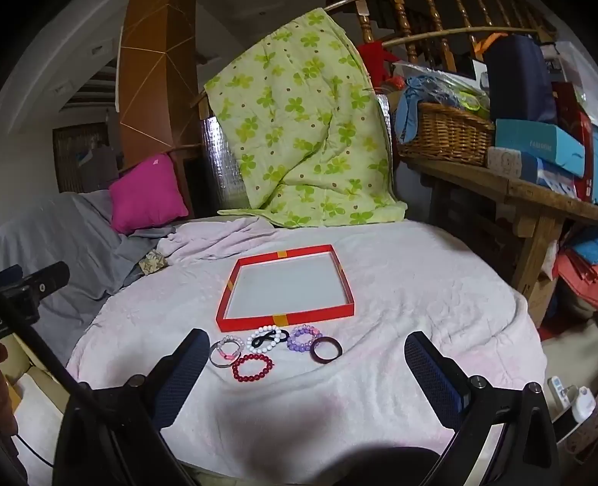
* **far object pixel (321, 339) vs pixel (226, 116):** pixel (226, 116)
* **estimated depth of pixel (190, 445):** 0.206 m
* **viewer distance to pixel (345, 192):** 1.030 m
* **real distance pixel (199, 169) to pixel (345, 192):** 0.828 m
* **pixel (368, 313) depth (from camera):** 0.421 m
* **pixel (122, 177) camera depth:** 1.030 m
